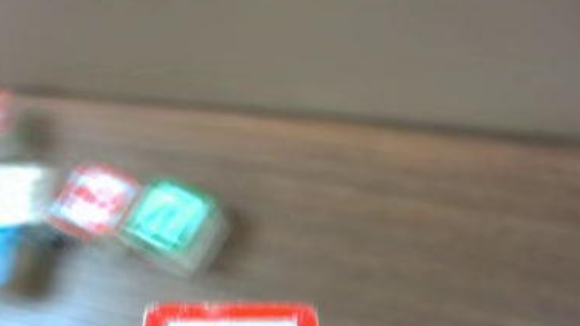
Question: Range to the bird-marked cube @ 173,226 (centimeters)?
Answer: Around 22.4 cm.

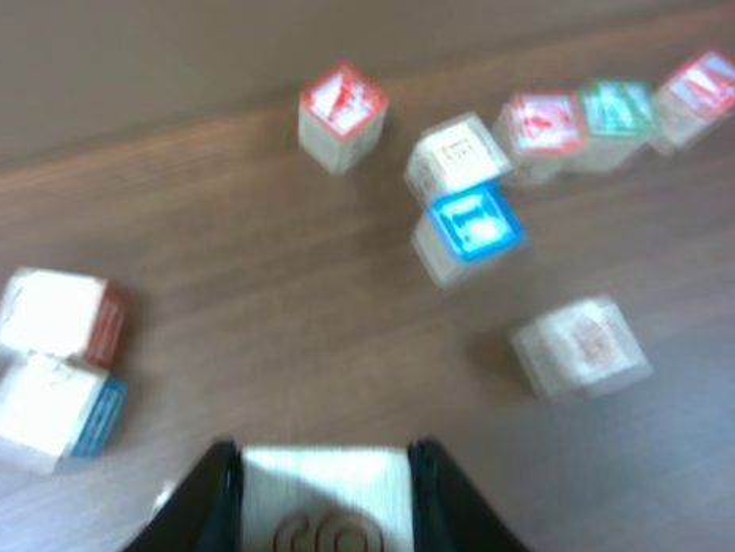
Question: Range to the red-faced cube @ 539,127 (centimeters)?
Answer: Around 24.5 cm.

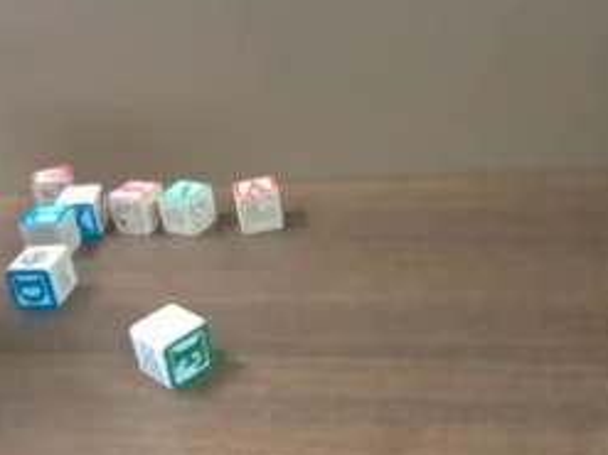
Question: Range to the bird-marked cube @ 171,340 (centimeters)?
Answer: Around 41.6 cm.

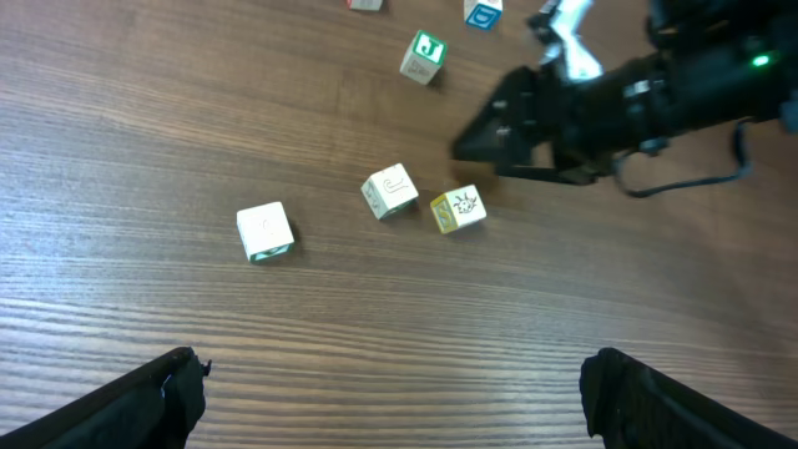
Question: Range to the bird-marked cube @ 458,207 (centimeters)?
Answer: Around 33.1 cm.

